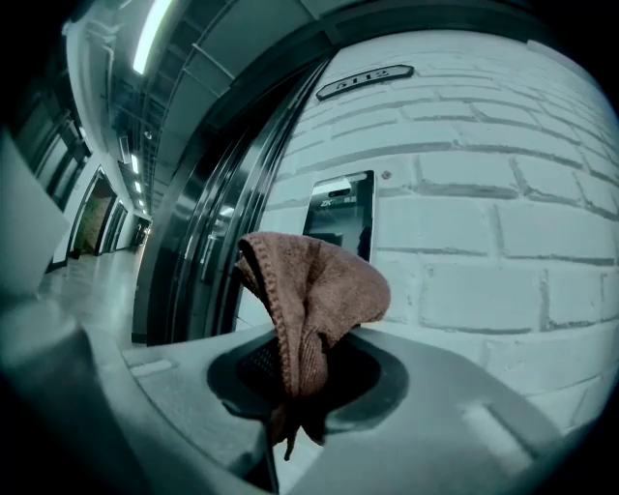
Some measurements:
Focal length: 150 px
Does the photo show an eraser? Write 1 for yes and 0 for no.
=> 0
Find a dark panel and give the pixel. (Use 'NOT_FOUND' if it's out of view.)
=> 341,211
